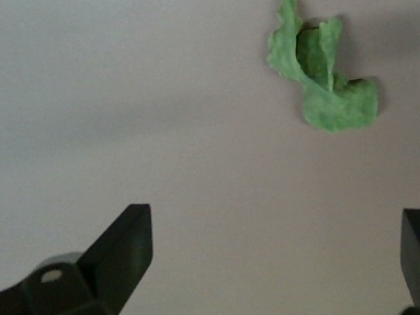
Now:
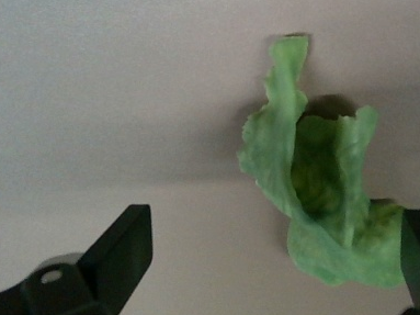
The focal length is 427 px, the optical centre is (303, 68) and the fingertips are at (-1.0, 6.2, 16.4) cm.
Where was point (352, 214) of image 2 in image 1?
[331, 72]
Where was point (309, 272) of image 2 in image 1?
[317, 125]
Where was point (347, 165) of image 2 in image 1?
[325, 47]
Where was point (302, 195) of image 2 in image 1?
[304, 70]
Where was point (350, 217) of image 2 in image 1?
[330, 74]
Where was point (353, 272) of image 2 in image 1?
[336, 108]
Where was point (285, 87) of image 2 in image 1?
[288, 11]
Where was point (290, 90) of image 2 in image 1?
[291, 13]
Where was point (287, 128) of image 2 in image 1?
[292, 32]
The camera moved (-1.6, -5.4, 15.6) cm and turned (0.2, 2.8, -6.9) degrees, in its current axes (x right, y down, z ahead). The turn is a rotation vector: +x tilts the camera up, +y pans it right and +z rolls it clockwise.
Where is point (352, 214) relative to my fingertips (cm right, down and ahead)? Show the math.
Match in image 1: (331, 72)
Lens distortion: small
Without the rotation = (331, 72) rotated by (-0.2, -2.8, 6.9) degrees = (309, 76)
Shift in y = 76 - 214 = -138 px
Pixels from centre = 76 - 68 = 8 px
Depth = (focal length × move down - pixels from centre × move ahead) / shift = (427 × (-5.4) - 8 × 15.6) / (-138) = (-2305.8 - 124.8) / (-138) = -2430.6 / (-138) = 17.6 cm
Right of the camera = (x - centre x) × depth / focal length = (352 - 303) × 17.6 / 427 = 2.0 cm
Down from the camera = (y - centre y) × depth / focal length = (214 - 68) × 17.6 / 427 = 6.0 cm
Offset = (right, down, depth) - fingertips = (2.0, 6.0, 17.6) - (-1.0, 6.2, 16.4) = (3.0, -0.2, 1.2) cm
Between the fingers? maybe
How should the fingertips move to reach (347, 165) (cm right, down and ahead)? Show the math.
Match in image 1: (325, 47)
Lens distortion: small
Without the rotation = (325, 47) rotated by (-0.2, -2.8, 6.9) degrees = (306, 50)
Shift in y = 50 - 165 = -115 px
Pixels from centre = 50 - 68 = -18 px
Depth = (focal length × move down - pixels from centre × move ahead) / shift = (427 × (-5.4) - (-18) × 15.6) / (-115) = (-2305.8 - (-280.8)) / (-115) = -2025 / (-115) = 17.6 cm
Right of the camera = (x - centre x) × depth / focal length = (347 - 303) × 17.6 / 427 = 1.8 cm
Down from the camera = (y - centre y) × depth / focal length = (165 - 68) × 17.6 / 427 = 4.0 cm
Offset = (right, down, depth) - fingertips = (1.8, 4.0, 17.6) - (-1.0, 6.2, 16.4) = (2.8, -2.2, 1.2) cm
Between the fingers? no
